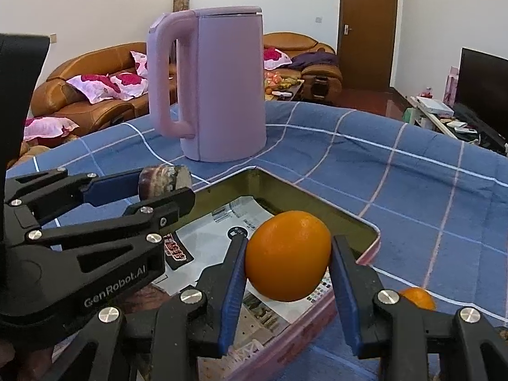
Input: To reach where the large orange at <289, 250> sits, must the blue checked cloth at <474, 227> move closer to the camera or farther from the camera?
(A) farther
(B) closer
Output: B
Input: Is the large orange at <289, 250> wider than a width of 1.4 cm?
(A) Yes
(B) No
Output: A
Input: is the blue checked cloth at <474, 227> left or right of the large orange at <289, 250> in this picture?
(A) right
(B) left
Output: A
